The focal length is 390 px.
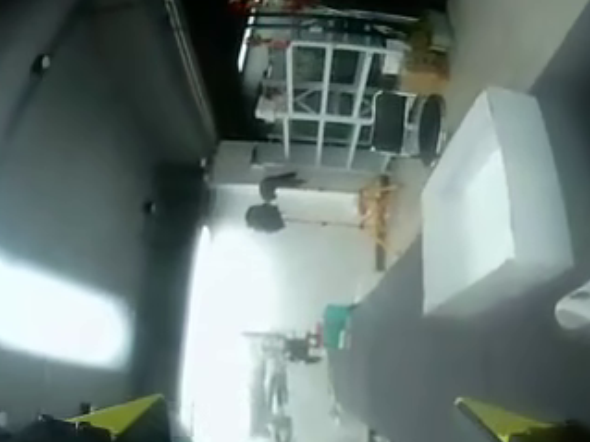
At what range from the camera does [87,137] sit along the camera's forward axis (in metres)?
3.320

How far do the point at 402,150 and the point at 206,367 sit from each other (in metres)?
3.729

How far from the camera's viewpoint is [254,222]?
508.0 centimetres

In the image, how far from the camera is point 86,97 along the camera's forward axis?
3.173 metres

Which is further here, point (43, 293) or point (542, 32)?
point (43, 293)

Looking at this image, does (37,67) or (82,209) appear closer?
(37,67)

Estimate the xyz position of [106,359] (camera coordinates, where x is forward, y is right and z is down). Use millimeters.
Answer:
(3651, -2044, 1425)

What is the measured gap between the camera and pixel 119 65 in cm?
345.1

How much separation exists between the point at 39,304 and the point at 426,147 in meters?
2.998

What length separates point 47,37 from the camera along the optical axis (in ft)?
7.993

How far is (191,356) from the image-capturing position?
180.80 inches

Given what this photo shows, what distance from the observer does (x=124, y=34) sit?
3.245 metres

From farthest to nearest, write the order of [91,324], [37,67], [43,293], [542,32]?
[91,324], [43,293], [37,67], [542,32]

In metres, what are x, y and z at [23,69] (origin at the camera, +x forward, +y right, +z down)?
(2.282, -2.059, -1.211)

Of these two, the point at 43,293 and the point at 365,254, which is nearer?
the point at 43,293

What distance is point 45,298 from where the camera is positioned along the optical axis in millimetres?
2703

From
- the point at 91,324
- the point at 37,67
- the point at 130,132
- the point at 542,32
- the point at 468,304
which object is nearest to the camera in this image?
the point at 468,304

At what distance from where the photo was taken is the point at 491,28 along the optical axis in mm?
2198

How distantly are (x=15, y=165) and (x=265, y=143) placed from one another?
3725 mm

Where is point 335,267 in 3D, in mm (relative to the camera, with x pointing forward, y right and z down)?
(4911, 511, 582)

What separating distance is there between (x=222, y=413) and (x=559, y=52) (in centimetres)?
478.6

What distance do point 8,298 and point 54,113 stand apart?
1.545m

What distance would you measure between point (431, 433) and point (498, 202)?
0.612 metres
